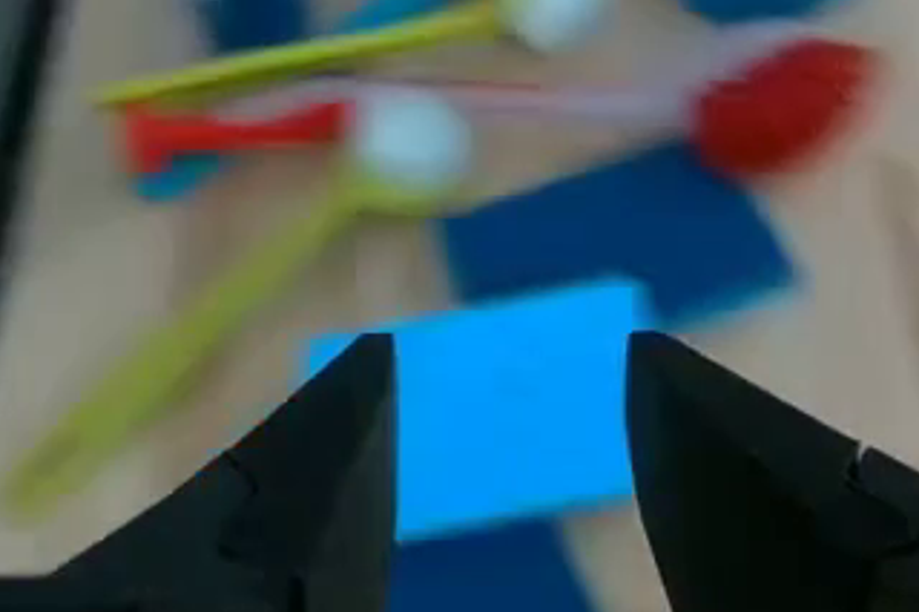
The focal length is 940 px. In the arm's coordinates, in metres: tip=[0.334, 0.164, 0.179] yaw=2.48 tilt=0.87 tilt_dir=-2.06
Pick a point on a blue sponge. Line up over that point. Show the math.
Blue sponge: at (650, 219)
Going straight down, the gripper lands at: (609, 594)
Offset right in the image ≈ 0.022 m
Offset up in the image ≈ 0.116 m
Image right, in the arm's axes = (cos(yaw), sin(yaw)) = (cos(2.48), sin(2.48)) = (-0.789, 0.614)
Image up, in the arm's axes = (-sin(yaw), cos(yaw)) = (-0.614, -0.789)
Move = offset right · image right + offset up · image up = 0.022 · (-0.789, 0.614) + 0.116 · (-0.614, -0.789) = (-0.089, -0.078) m
New position = tip + move = (0.334, 0.164) + (-0.089, -0.078) = (0.245, 0.086) m
Length of the move = √((-0.089)² + (-0.078)²) = 0.118 m
Lined up before moving (within 0.02 m)? 0.118 ≥ 0.02, so no
